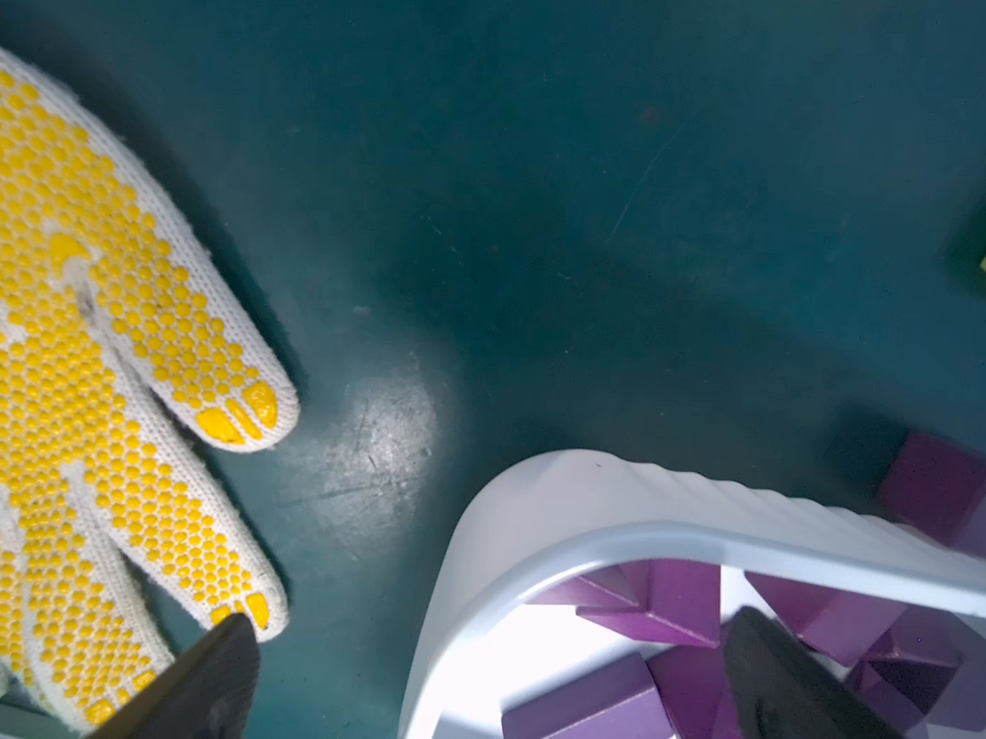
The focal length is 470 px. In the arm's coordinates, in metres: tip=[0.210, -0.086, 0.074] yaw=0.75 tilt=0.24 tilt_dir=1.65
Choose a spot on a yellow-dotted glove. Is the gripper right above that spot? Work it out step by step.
Yellow-dotted glove: pixel (8, 333)
Spot straight below the gripper: (489, 615)
Offset right in the image ≈ -0.120 m
Offset up in the image ≈ 0.045 m
Image right, in the arm's axes = (cos(yaw), sin(yaw)) = (cos(0.75), sin(0.75)) = (0.732, 0.682)
Image up, in the arm's axes = (-sin(yaw), cos(yaw)) = (-0.682, 0.732)
Move = offset right · image right + offset up · image up = -0.120 · (0.732, 0.682) + 0.045 · (-0.682, 0.732) = (-0.119, -0.049) m
Goal = tip + move = (0.210, -0.086) + (-0.119, -0.049) = (0.091, -0.135) m
Distance to move = √((-0.119)² + (-0.049)²) = 0.129 m
Lined up (within 0.02 m)? 0.129 ≥ 0.02, so no
